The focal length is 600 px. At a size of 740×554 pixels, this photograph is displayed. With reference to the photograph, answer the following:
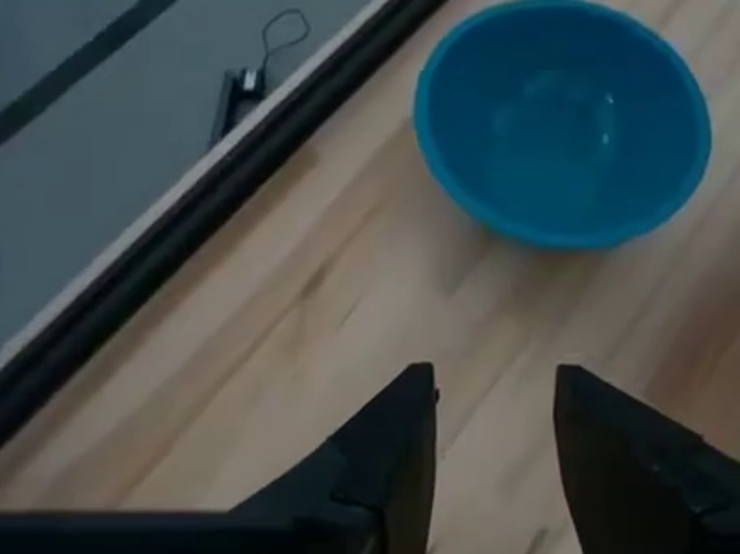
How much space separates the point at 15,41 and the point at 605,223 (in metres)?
1.731

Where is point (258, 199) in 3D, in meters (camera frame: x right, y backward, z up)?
(-0.065, -0.373, 0.046)

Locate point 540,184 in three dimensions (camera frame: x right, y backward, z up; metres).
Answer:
(0.103, -0.355, 0.056)

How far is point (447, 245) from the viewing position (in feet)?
1.147

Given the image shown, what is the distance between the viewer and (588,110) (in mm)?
353

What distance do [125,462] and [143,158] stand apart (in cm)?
125.3

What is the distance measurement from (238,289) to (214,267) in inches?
0.80

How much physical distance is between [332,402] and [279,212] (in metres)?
0.120

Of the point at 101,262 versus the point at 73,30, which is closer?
the point at 101,262

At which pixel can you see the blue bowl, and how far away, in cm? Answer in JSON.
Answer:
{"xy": [562, 119], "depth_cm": 35.9}

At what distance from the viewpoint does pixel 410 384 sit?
9.6 centimetres

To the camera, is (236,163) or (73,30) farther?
(73,30)

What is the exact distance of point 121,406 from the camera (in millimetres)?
332

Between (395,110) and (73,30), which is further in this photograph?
(73,30)

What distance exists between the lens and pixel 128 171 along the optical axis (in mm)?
1446

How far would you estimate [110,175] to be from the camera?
4.746ft

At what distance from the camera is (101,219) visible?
1.406 meters

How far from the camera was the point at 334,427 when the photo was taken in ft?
1.039
